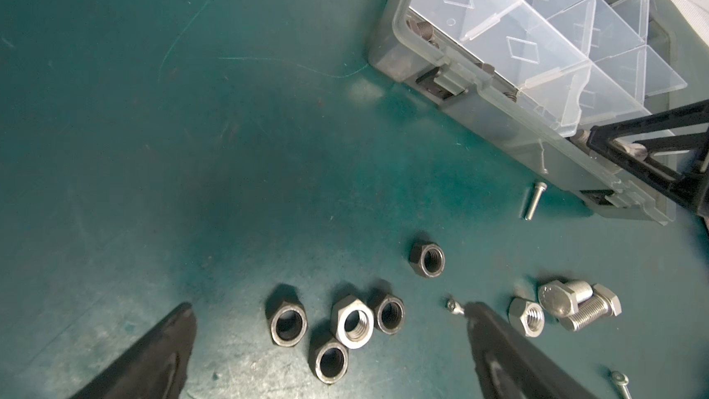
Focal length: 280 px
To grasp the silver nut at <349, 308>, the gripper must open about 3 cm.
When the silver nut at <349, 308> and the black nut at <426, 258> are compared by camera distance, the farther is the black nut.
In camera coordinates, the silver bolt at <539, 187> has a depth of 25 cm.
